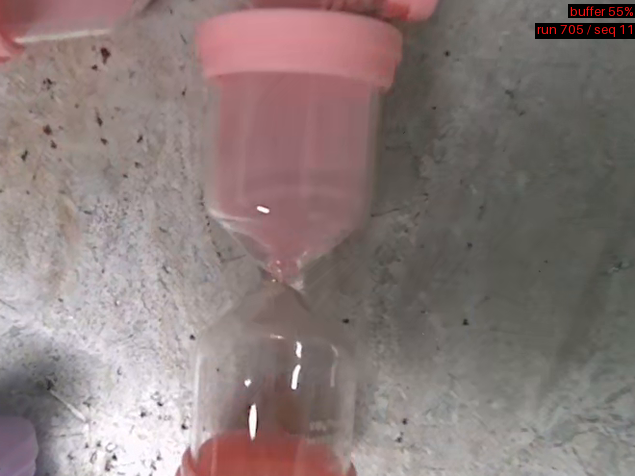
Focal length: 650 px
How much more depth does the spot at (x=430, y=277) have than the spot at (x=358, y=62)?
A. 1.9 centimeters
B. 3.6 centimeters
B. 3.6 centimeters

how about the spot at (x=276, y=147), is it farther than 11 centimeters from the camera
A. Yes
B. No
A. Yes

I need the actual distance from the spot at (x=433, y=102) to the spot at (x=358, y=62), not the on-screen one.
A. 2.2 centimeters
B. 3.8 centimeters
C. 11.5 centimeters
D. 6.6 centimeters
B. 3.8 centimeters

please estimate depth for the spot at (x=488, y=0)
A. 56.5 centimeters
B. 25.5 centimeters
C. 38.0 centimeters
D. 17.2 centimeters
D. 17.2 centimeters

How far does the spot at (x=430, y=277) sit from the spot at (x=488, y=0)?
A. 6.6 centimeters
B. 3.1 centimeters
A. 6.6 centimeters

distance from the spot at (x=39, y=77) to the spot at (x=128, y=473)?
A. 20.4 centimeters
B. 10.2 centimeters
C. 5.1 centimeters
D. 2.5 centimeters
B. 10.2 centimeters

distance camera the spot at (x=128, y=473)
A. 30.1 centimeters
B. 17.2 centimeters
B. 17.2 centimeters

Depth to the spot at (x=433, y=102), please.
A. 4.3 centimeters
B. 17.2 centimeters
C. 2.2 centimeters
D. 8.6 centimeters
B. 17.2 centimeters

